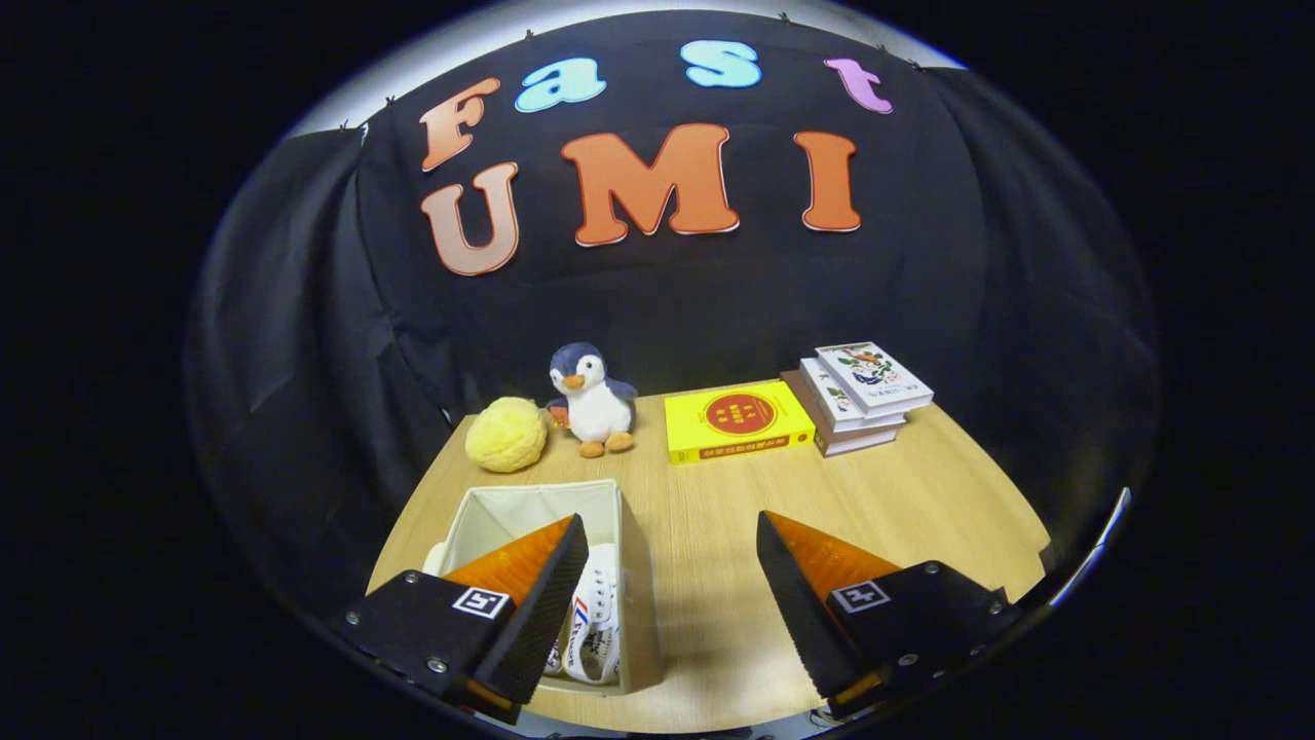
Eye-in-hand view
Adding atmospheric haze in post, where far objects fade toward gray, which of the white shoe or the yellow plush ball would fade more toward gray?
the yellow plush ball
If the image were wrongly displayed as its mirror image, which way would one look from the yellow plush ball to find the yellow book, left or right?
left
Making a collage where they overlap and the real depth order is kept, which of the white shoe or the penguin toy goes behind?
the penguin toy
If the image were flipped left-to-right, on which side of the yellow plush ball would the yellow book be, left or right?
left
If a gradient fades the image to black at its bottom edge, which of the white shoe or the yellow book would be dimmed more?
the white shoe
